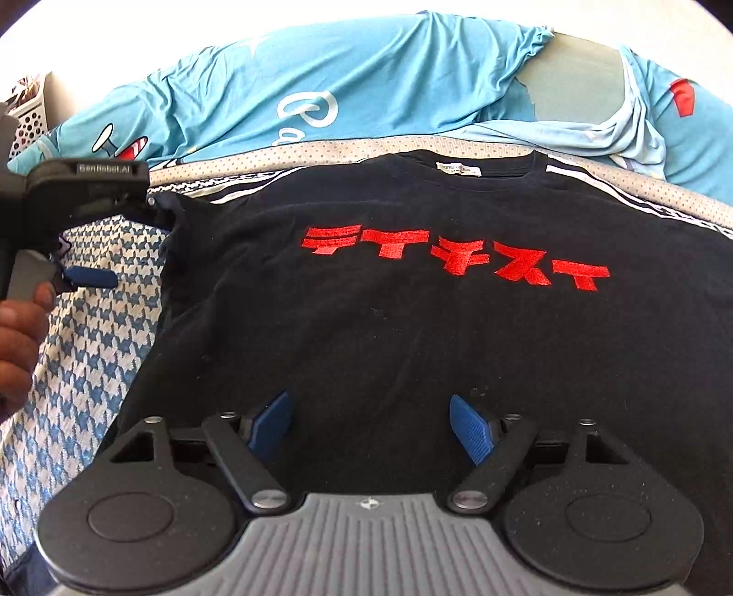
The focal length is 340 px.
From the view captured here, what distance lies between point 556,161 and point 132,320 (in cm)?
41.2

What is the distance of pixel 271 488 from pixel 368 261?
176 millimetres

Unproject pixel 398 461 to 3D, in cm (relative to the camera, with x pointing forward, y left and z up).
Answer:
(13.9, -1.3, -6.2)

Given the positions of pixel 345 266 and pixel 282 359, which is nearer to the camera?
pixel 282 359

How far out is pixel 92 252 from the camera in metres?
0.308

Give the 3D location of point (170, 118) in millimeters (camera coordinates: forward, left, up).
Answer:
(366, 283, 285)

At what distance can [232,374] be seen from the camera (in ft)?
0.567

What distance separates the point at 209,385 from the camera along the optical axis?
16.7 centimetres

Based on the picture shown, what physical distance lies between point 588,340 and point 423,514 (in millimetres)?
164

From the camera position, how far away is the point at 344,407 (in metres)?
0.159

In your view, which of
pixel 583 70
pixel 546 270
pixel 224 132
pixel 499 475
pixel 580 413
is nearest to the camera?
pixel 499 475

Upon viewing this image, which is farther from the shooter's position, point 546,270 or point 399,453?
point 546,270

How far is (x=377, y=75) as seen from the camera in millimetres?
311

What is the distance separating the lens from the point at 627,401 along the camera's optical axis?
139 mm

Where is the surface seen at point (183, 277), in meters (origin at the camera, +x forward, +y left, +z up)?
(0.215, 0.131, 0.029)

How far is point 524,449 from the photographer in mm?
73

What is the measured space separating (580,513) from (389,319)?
0.497 ft

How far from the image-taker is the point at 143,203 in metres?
0.179

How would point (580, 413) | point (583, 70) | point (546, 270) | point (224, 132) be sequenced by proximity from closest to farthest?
1. point (580, 413)
2. point (546, 270)
3. point (583, 70)
4. point (224, 132)

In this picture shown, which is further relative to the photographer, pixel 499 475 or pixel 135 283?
pixel 135 283

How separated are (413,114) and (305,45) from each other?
16.1 centimetres

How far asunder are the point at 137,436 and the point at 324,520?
0.059 meters

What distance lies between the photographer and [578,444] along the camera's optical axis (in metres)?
0.073
